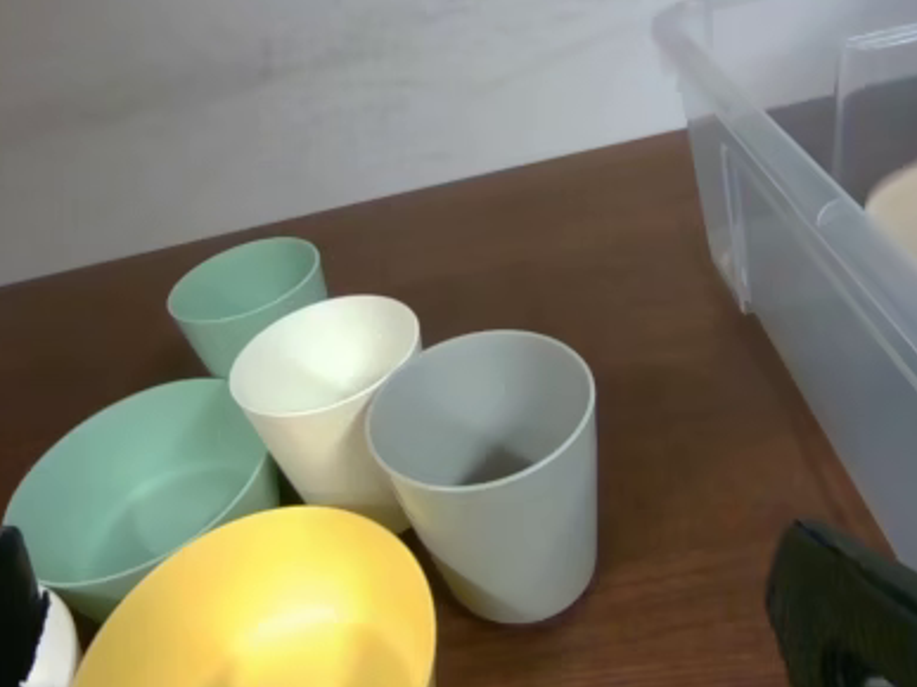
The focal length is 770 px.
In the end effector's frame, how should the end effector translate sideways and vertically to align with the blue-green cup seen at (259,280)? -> 8.2 centimeters left, 10.3 centimeters down.
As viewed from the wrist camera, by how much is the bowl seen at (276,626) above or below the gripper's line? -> 17.0 centimeters down.
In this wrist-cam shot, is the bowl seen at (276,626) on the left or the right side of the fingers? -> Left.
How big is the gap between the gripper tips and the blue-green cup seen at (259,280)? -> 32.8 centimeters.
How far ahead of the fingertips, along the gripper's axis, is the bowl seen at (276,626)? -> 13.5 centimeters.
